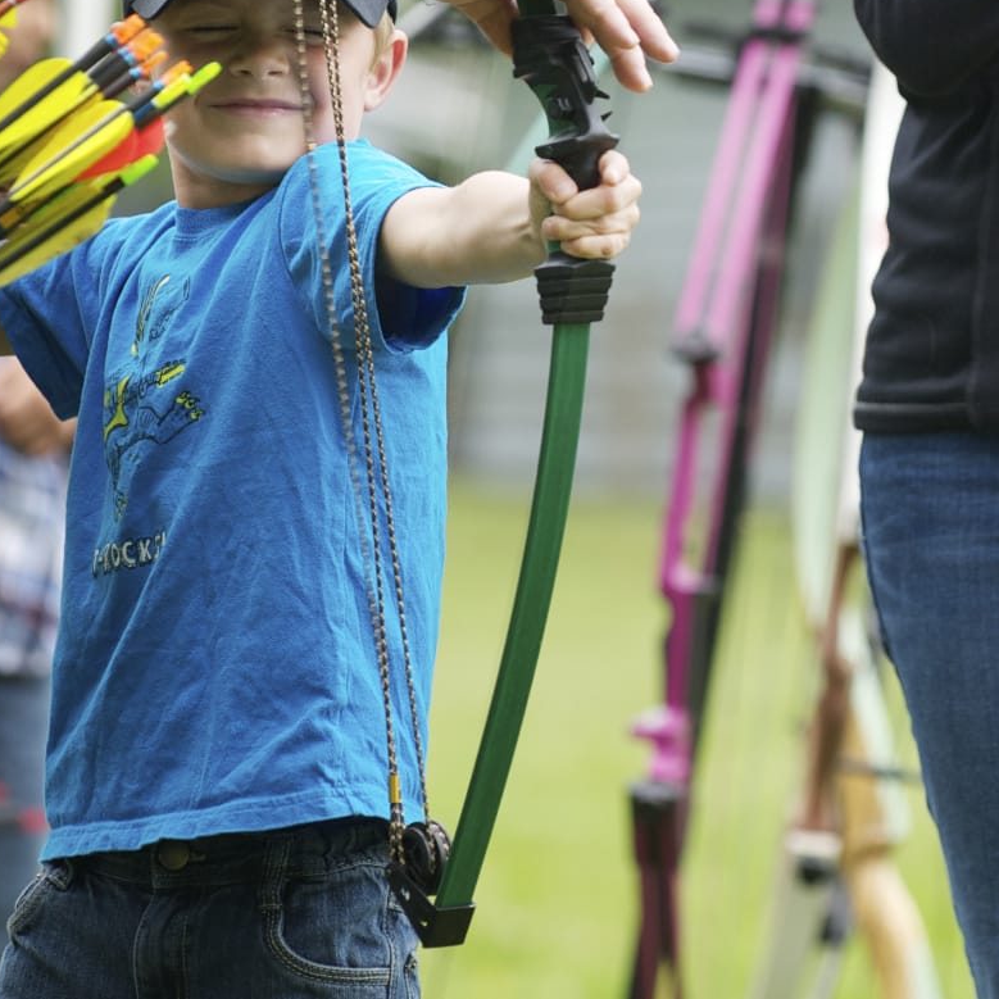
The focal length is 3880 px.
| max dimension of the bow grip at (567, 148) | 0.20 m. |
